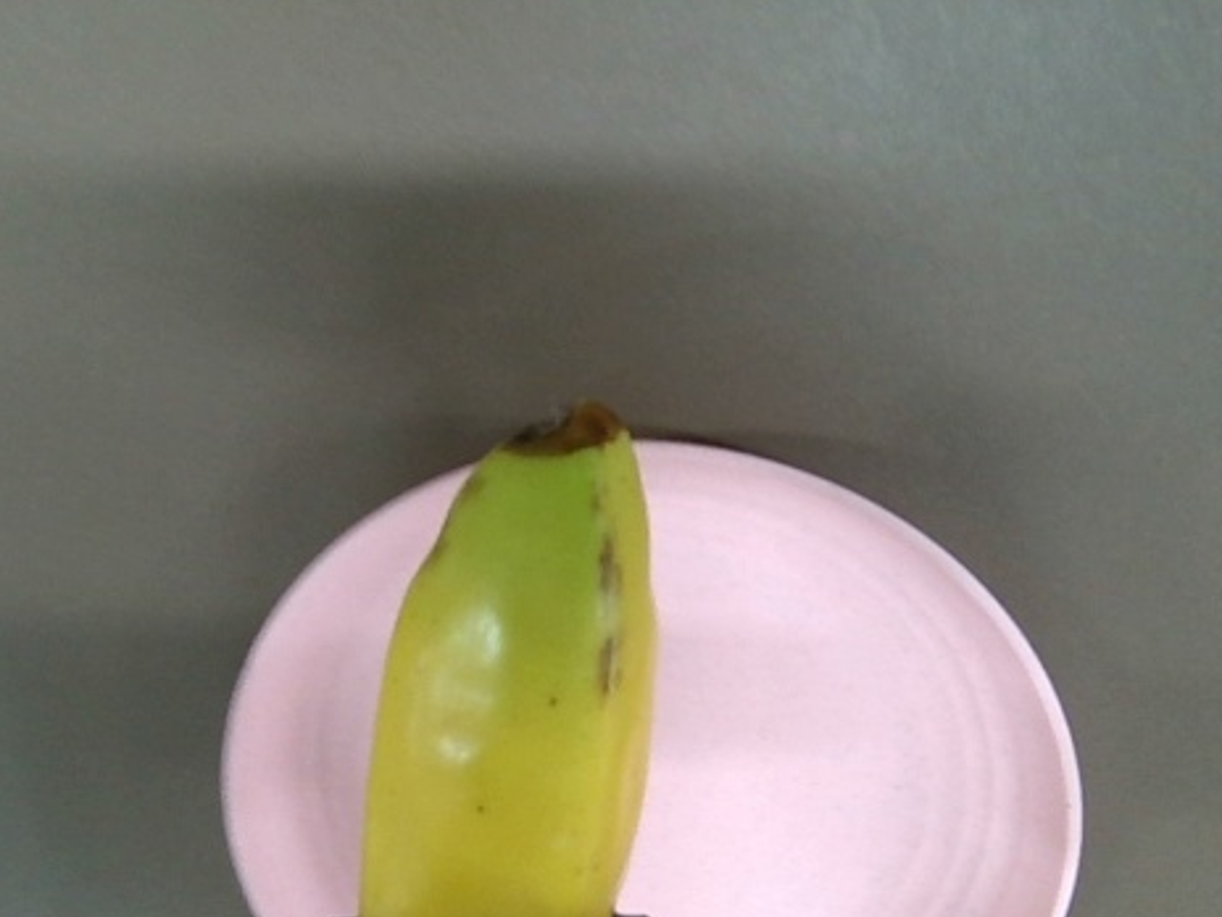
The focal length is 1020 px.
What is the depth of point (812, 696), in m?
0.239
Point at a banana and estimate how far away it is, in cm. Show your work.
Location: (512, 725)
Opposite edges: (367, 802), (637, 829)
Size in the image = sqrt((637 - 367)**2 + (829 - 802)**2) = 271 px
Physical size ~ 3.8 cm
Distance = focal length * physical size / size in the image = 1020 * 3.8 / 271 = 14.3 cm
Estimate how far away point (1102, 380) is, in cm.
20.8
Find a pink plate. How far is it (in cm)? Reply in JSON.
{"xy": [851, 870], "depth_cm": 25.6}
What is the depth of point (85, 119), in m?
0.213
